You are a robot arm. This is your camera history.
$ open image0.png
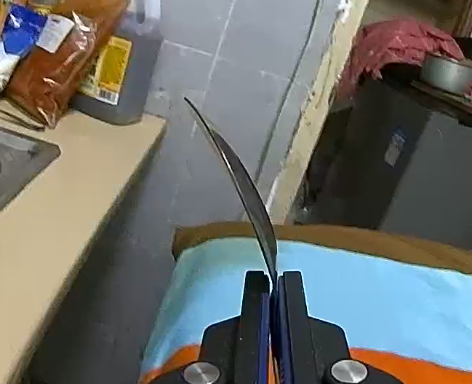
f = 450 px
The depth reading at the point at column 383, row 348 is 32.0 cm.
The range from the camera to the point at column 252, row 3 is 63.7 cm.
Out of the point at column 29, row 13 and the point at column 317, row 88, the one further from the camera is the point at column 317, row 88.
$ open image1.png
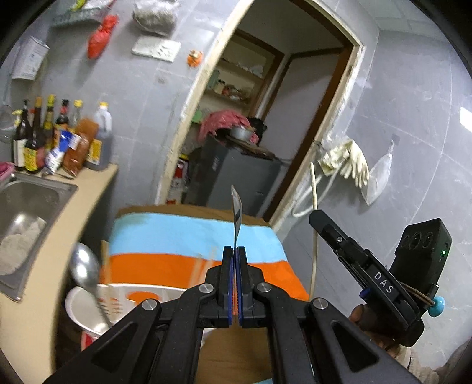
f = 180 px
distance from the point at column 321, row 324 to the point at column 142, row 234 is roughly 42.3 cm
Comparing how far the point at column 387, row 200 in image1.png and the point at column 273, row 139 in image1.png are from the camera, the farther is the point at column 273, row 139 in image1.png.
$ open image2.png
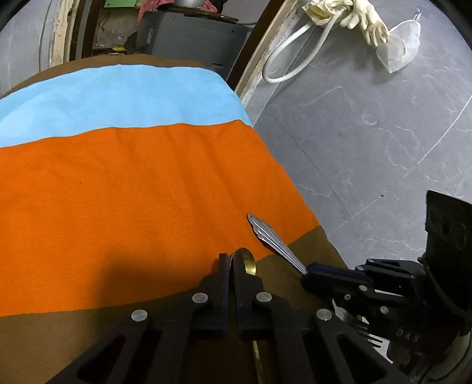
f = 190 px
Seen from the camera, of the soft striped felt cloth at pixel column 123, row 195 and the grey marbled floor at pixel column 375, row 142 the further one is the grey marbled floor.
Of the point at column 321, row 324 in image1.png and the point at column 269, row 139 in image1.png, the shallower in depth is the point at column 321, row 324 in image1.png.
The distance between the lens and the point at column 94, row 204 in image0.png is 41.7 cm.
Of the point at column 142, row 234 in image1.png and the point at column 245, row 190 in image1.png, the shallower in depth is the point at column 142, row 234 in image1.png.
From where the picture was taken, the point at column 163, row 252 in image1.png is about 37.5 cm away.
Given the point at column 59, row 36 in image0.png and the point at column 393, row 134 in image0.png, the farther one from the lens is the point at column 393, row 134 in image0.png.
